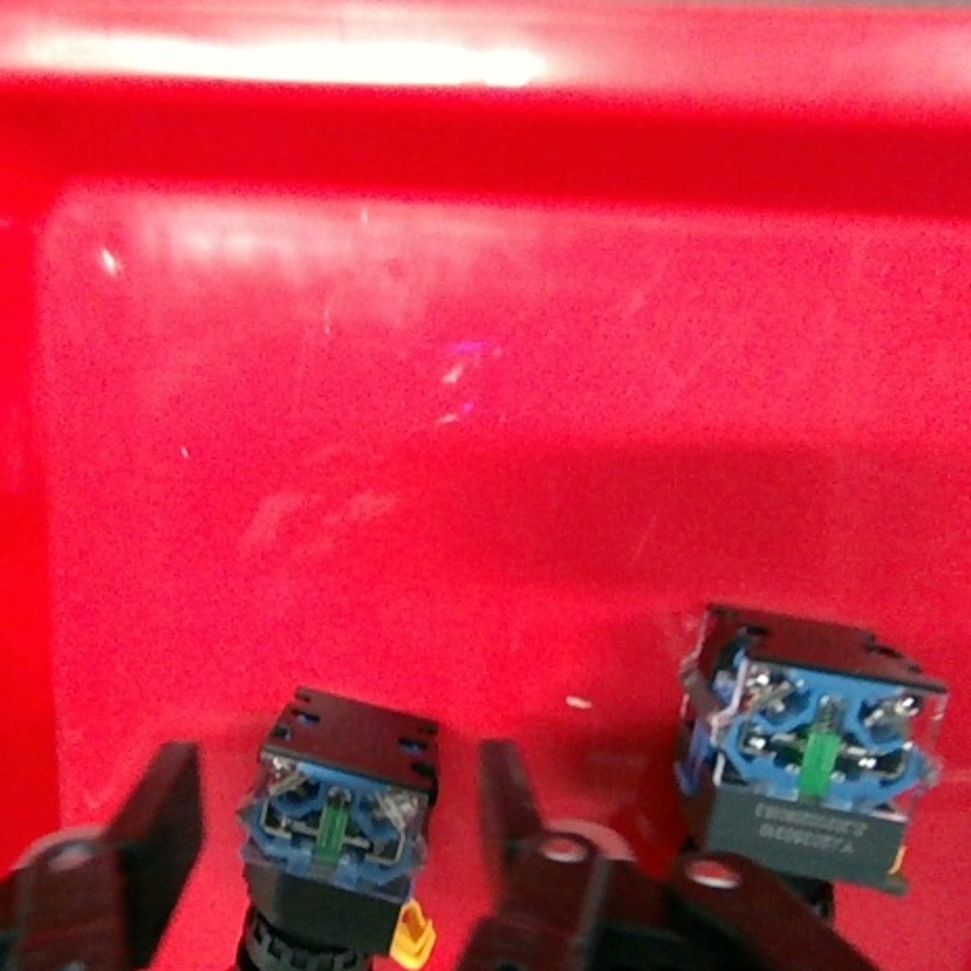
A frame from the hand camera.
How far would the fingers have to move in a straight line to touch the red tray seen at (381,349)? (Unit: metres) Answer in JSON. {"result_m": 0.094}
